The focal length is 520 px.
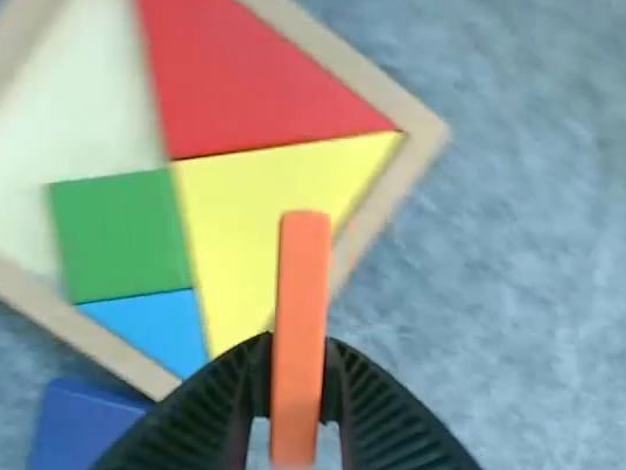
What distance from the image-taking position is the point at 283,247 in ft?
0.335

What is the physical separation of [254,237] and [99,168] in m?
0.051

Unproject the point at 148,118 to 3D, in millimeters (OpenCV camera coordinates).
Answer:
(-49, -35, 161)

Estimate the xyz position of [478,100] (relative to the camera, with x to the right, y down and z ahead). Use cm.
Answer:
(5.3, -4.3, 16.9)

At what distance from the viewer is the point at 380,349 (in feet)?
0.566

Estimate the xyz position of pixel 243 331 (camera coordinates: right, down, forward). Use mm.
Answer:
(-21, 30, 161)

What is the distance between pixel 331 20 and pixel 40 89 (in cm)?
8.9

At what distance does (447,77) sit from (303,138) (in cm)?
5.1

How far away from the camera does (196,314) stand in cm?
15.9

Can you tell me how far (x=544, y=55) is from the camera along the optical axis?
0.170 meters

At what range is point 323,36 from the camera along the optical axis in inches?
6.23

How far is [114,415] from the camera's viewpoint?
16.3 cm

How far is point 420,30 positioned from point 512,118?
41mm

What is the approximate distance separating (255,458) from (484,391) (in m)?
0.080

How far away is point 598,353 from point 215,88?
152 mm

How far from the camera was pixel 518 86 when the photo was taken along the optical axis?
170 millimetres

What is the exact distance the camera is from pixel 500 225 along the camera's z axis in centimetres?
17.2

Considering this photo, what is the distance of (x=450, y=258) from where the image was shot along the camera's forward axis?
0.564 ft
